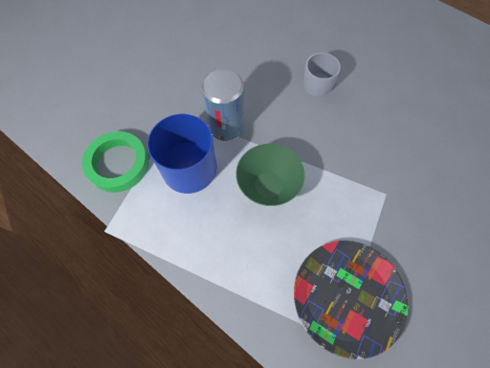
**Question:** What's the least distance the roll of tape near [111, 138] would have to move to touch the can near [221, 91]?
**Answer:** 12 centimeters.

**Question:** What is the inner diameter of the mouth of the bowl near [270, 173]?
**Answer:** 11 centimeters.

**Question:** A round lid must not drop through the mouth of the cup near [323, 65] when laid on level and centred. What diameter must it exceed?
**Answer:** 6 centimeters.

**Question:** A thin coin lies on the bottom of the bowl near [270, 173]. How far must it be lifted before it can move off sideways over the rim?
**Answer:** 5 centimeters.

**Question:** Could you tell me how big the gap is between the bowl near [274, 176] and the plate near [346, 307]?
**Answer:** 9 centimeters.

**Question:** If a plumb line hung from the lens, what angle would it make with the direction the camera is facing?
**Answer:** 23°.

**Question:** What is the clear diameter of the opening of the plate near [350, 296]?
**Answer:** 16 centimeters.

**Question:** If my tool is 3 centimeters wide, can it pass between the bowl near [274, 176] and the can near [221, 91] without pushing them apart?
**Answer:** Yes.

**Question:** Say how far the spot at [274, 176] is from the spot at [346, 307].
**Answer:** 24 centimeters.

